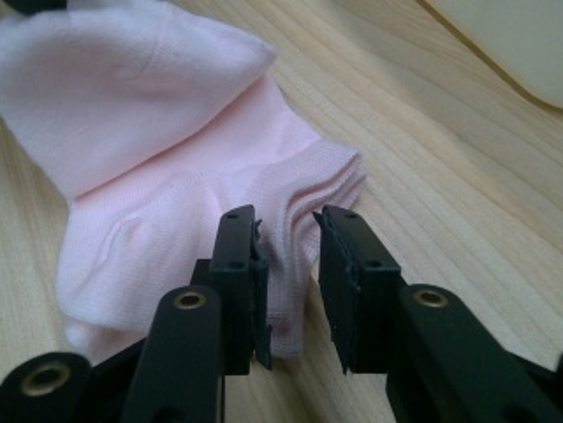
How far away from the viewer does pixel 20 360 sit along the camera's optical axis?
10.2cm

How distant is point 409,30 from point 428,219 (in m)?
0.096

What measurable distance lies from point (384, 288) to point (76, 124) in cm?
8.4

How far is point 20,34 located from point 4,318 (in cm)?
8.0

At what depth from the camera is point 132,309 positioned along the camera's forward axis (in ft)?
0.268

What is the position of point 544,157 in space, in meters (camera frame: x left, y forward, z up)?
(-0.094, 0.142, 0.019)

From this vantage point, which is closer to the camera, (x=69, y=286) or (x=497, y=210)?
(x=69, y=286)

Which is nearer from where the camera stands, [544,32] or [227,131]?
[227,131]

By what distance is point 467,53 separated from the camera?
168mm

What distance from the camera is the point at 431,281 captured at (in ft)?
0.387

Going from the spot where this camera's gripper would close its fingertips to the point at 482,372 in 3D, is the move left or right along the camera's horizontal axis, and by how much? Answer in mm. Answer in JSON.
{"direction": "right", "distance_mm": 25}

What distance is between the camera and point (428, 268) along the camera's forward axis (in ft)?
0.394

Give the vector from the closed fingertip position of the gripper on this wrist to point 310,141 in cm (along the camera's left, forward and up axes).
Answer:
(-0.8, 0.8, 2.8)

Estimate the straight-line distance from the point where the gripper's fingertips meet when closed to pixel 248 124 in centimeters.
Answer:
3.6

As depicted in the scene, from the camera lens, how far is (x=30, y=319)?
0.352ft

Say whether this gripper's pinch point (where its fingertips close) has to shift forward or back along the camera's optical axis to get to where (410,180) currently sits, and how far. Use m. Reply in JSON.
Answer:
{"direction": "forward", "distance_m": 0.023}

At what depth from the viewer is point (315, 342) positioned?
104 millimetres

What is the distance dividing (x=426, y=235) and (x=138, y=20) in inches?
4.07

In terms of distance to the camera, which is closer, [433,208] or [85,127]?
[85,127]

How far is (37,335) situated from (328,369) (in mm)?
83

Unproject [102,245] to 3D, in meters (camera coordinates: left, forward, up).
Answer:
(0.043, 0.090, -0.008)

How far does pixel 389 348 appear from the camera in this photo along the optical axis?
0.232 ft

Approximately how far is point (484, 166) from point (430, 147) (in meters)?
0.019

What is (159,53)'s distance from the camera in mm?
92

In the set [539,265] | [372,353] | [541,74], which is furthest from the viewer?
[541,74]

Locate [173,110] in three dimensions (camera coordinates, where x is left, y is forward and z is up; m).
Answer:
(0.029, 0.101, 0.027)

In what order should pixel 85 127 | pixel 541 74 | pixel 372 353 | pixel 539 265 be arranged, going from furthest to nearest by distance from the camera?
1. pixel 541 74
2. pixel 539 265
3. pixel 85 127
4. pixel 372 353
